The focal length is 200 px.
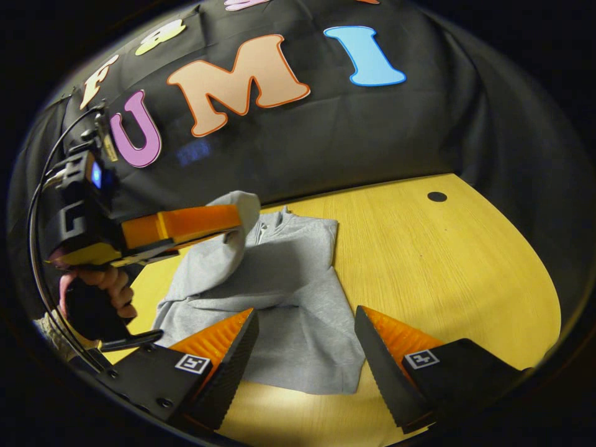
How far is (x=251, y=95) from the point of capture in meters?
0.46

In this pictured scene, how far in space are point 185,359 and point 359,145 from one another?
2.050ft

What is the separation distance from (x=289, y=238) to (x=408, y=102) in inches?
23.28

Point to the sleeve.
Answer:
(216, 254)

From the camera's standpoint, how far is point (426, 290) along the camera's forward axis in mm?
252

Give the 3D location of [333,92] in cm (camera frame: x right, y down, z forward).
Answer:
(9.8, -43.0, 45.2)

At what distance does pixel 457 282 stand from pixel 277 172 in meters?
0.57

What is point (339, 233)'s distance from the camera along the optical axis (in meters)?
0.44

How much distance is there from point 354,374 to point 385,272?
200mm

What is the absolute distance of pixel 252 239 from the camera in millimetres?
496

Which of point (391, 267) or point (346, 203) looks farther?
point (346, 203)

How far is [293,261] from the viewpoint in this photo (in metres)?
0.38

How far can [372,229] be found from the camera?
41.9 cm

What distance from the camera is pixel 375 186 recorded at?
586 millimetres

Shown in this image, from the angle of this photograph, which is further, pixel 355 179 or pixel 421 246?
pixel 355 179

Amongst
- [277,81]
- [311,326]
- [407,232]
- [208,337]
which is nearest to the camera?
[208,337]

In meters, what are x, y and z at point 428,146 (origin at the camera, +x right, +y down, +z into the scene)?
(0.423, -0.292, 0.509)

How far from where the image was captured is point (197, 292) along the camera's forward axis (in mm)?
341

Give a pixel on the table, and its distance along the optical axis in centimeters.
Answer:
[452, 273], 25.6 centimeters

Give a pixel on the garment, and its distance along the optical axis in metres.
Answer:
(291, 292), 0.309 metres
